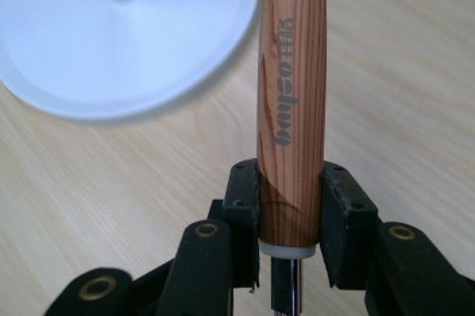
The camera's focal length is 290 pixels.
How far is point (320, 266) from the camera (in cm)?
16.1
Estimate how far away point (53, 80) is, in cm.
20.0
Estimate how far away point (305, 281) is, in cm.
16.0
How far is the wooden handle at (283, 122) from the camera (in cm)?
8.9
